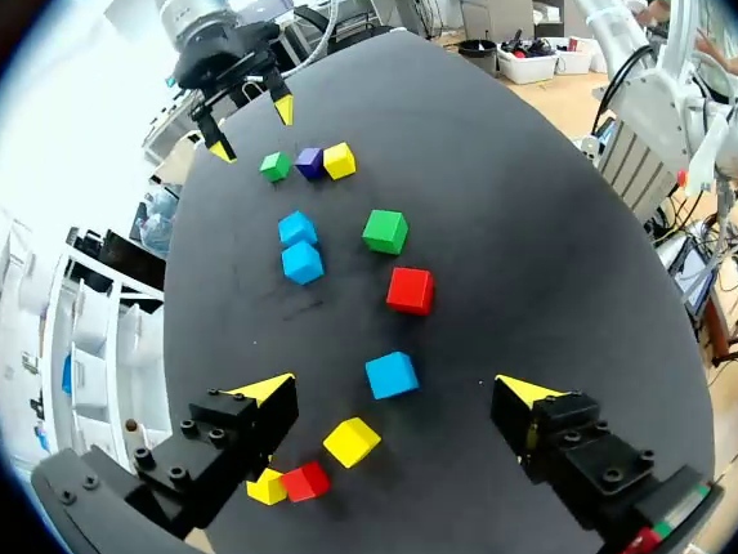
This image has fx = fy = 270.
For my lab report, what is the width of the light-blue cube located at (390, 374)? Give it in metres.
0.03
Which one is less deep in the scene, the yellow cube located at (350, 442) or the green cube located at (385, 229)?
yellow cube
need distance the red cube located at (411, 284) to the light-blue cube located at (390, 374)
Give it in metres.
0.07
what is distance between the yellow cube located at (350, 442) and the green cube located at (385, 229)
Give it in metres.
0.18
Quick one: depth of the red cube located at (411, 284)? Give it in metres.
0.22
